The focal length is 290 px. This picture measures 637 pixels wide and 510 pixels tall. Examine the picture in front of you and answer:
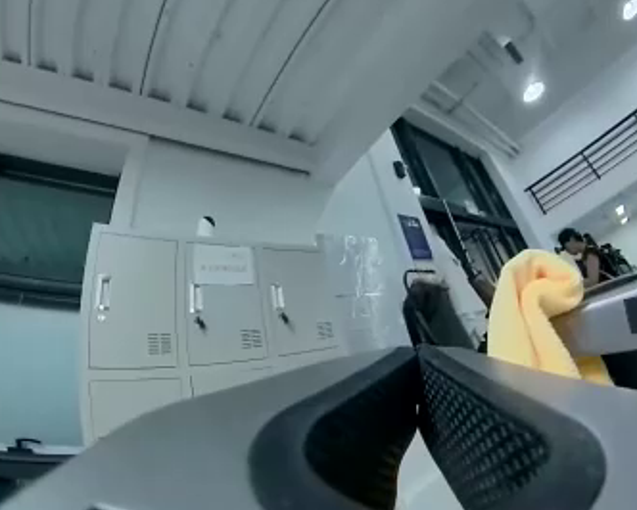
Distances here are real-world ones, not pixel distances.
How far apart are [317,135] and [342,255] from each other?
111.0 centimetres

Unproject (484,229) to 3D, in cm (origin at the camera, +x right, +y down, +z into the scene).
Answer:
(270.8, -37.3, 425.2)

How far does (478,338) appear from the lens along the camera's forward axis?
1610 mm

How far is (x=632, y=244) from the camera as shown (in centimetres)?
423.8

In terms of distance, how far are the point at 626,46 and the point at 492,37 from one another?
168.23 inches

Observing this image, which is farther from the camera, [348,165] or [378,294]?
[348,165]

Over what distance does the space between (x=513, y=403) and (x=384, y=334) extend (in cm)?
146.4

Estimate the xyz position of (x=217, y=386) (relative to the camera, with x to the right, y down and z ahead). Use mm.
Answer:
(-335, 421, 953)

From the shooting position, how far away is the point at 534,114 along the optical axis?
5.08 m

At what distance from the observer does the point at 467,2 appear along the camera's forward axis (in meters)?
1.01

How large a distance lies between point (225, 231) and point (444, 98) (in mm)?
4784

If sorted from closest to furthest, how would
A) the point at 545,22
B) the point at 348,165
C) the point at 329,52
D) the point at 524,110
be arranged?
the point at 329,52 → the point at 348,165 → the point at 545,22 → the point at 524,110

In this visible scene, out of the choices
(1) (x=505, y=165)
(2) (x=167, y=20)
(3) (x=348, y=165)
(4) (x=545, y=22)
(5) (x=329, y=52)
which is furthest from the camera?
(1) (x=505, y=165)

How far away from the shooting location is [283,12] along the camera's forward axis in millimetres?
1282

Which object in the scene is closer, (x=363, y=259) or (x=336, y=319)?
(x=336, y=319)

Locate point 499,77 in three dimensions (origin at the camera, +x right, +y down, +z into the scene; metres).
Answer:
(3.398, -3.504, 4.240)

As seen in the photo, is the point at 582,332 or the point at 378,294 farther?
the point at 378,294

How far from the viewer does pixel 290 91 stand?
1.76 metres

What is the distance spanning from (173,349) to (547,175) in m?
7.57

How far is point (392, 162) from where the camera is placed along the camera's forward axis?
3026mm

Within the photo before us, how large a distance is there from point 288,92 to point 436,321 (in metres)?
1.78

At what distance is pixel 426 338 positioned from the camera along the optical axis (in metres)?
1.76

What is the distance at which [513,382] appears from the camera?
0.07 metres
